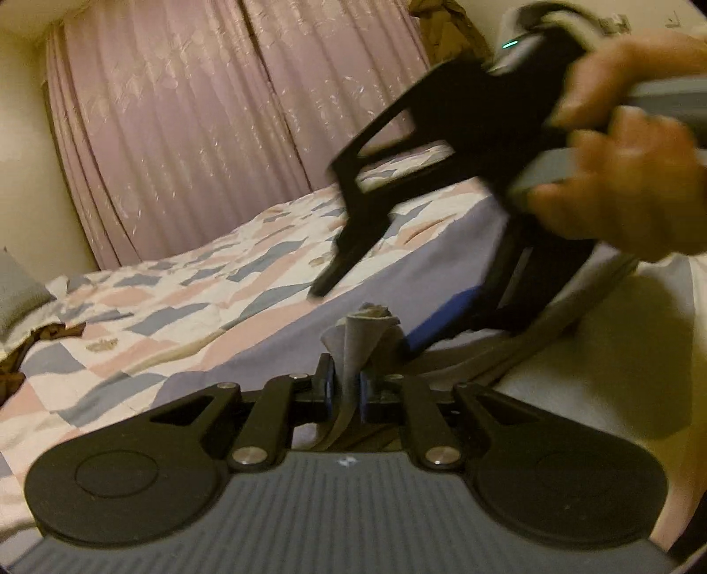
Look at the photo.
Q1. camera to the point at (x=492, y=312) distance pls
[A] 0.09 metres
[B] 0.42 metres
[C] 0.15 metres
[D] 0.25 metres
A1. [C]

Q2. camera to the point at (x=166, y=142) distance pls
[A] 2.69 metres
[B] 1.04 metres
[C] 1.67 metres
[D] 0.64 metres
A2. [C]

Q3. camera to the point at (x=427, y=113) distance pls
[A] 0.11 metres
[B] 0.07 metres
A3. [A]

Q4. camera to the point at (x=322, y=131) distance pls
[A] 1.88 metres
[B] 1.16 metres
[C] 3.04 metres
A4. [A]

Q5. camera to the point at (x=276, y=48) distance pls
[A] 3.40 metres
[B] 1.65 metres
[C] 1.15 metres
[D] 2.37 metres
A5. [B]

